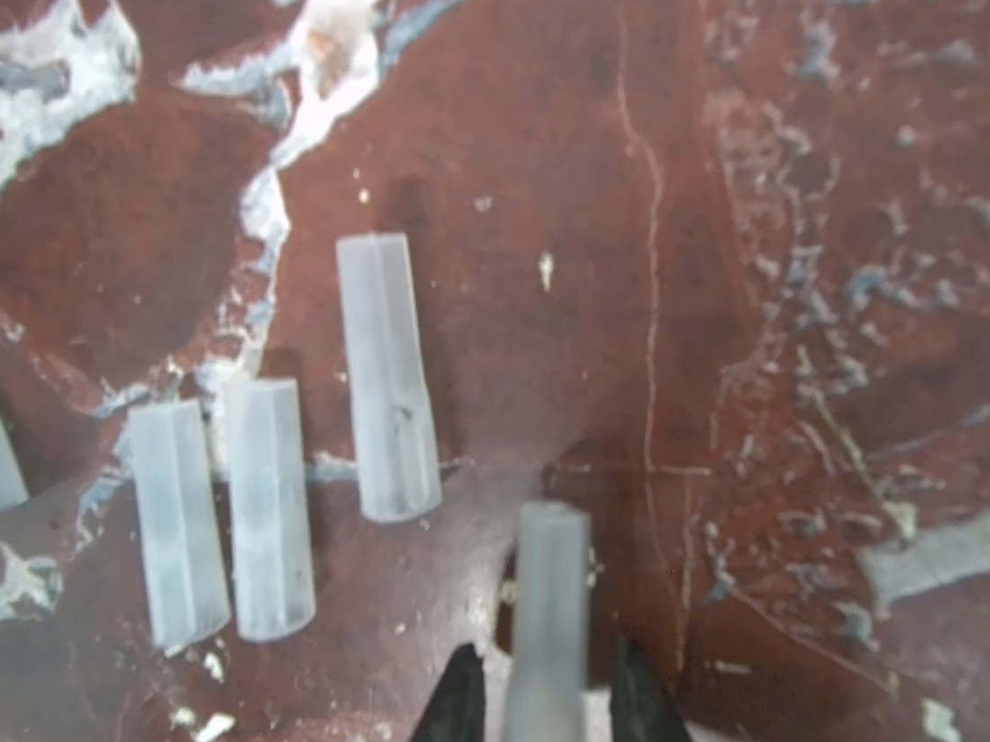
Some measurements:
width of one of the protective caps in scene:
13 mm
